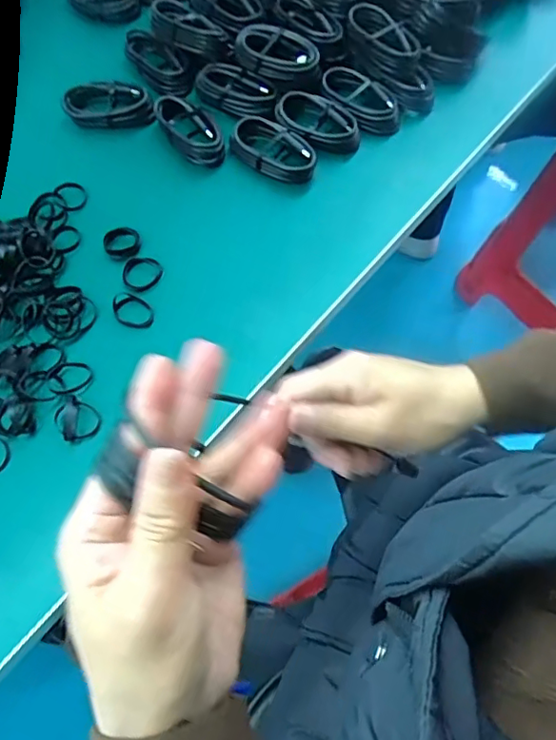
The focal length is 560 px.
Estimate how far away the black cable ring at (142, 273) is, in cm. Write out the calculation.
Edge pixels: (122, 273), (163, 273)
Physical span ~ 3.0 cm
Apparent span = 163 - 122 = 41 px
Distance = focal length * physical span / apparent span = 560 * 3.0 / 41 = 41.0 cm
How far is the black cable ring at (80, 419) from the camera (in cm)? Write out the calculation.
Edge pixels: (74, 395), (74, 444)
Physical span ~ 3.1 cm
Apparent span = 444 - 395 = 49 px
Distance = focal length * physical span / apparent span = 560 * 3.1 / 49 = 35.4 cm
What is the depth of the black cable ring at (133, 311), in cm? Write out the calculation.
Edge pixels: (112, 310), (153, 310)
Physical span ~ 2.9 cm
Apparent span = 153 - 112 = 41 px
Distance = focal length * physical span / apparent span = 560 * 2.9 / 41 = 39.6 cm
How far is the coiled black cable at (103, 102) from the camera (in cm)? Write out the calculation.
Edge pixels: (63, 107), (153, 104)
Physical span ~ 7.5 cm
Apparent span = sqrt((153 - 63)**2 + (107 - 104)**2) = 90 px
Distance = focal length * physical span / apparent span = 560 * 7.5 / 90 = 46.7 cm
